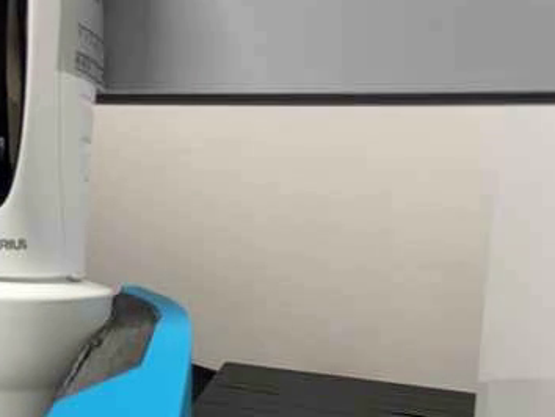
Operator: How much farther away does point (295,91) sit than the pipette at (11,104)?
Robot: About 4.3 cm
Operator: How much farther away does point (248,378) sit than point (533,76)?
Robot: About 57.1 cm
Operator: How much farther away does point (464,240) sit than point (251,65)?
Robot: About 62.0 cm
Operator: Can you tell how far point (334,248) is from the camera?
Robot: About 82.7 cm
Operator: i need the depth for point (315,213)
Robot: About 82.5 cm
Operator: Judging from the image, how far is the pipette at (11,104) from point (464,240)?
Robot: About 71.5 cm
